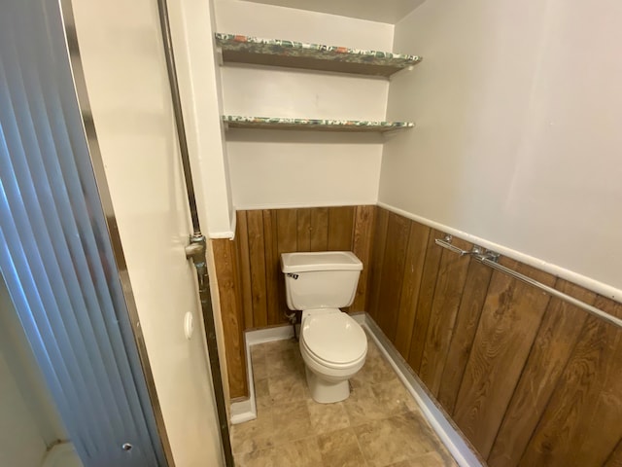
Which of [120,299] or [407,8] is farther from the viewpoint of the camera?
[407,8]

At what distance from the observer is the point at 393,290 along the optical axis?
1.71 metres

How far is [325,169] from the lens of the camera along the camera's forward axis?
1.74 metres

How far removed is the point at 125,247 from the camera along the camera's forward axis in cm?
35

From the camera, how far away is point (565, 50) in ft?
2.56

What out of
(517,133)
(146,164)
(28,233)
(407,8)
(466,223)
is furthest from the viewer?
(407,8)

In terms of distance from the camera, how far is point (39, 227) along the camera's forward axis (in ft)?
0.85

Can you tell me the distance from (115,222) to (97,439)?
294mm

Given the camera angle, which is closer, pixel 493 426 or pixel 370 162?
pixel 493 426

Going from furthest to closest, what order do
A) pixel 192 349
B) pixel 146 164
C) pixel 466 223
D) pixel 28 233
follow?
pixel 466 223 → pixel 192 349 → pixel 146 164 → pixel 28 233

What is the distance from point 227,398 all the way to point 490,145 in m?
1.64

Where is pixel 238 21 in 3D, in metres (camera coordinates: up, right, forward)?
(1.10, -0.38, 1.36)

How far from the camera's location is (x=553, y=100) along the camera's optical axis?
0.81m

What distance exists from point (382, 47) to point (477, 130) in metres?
0.91

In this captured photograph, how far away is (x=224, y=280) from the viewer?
1.16 meters

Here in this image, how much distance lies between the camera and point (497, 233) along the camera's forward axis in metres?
1.01

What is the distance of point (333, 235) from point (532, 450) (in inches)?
53.1

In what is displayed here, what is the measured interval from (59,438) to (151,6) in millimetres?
836

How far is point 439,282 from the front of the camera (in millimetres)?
1307

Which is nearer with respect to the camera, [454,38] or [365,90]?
[454,38]

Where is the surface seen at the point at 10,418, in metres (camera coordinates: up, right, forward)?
(-0.23, -0.38, 0.33)

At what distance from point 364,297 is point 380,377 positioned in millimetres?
569

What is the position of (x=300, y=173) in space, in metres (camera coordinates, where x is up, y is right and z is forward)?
(0.39, -0.07, 1.70)
